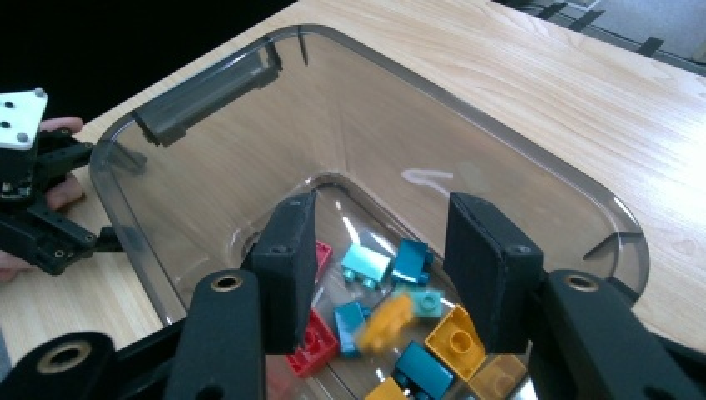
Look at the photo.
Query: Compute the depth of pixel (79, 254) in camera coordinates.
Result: Close to 257 millimetres.
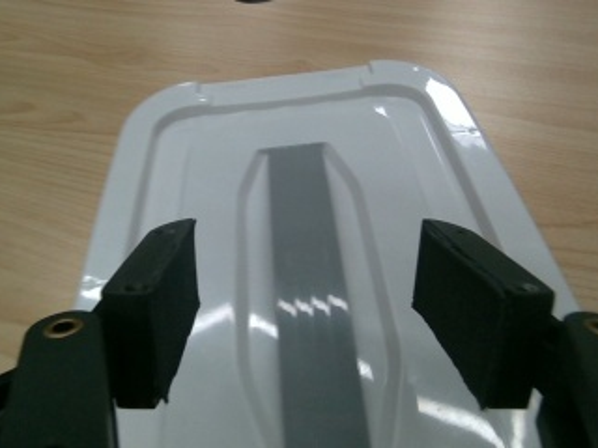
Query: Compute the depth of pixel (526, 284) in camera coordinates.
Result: Close to 70 millimetres.
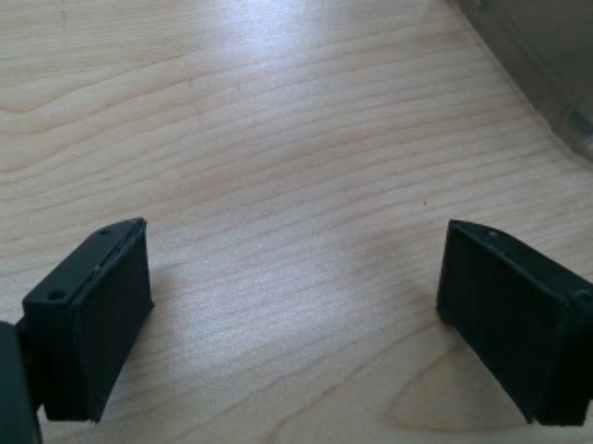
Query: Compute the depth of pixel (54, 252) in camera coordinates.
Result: Close to 105 millimetres.
